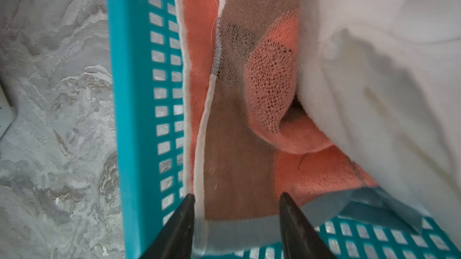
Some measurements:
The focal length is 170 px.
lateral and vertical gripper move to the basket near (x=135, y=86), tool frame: Left: 5.3 cm, up: 5.4 cm
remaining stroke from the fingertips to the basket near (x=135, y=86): 2.6 cm
